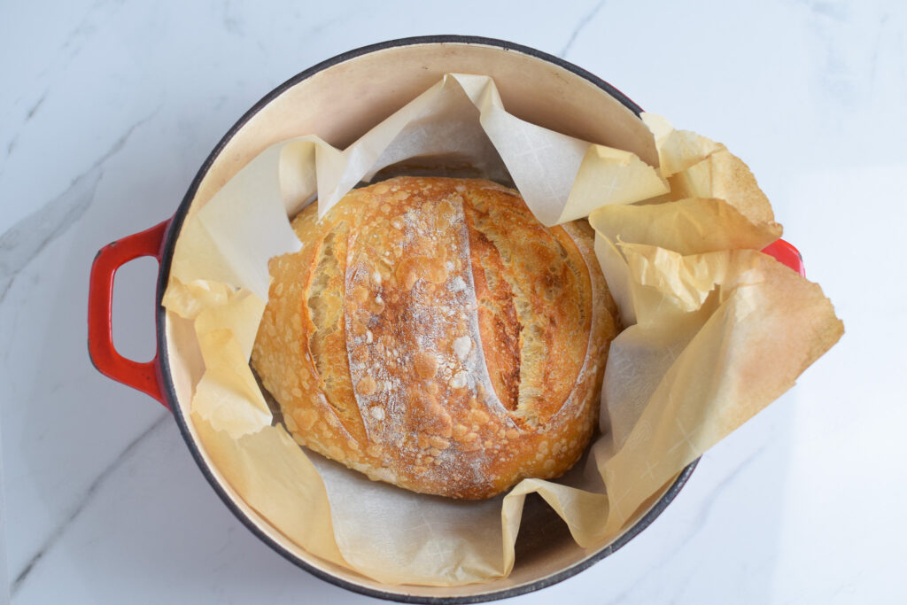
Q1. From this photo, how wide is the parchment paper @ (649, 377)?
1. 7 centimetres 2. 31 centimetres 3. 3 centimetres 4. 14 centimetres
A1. 2

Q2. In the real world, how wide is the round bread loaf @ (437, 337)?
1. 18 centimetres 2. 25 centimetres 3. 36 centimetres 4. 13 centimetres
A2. 1

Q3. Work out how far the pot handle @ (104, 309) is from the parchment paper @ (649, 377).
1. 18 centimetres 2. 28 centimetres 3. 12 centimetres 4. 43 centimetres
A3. 2

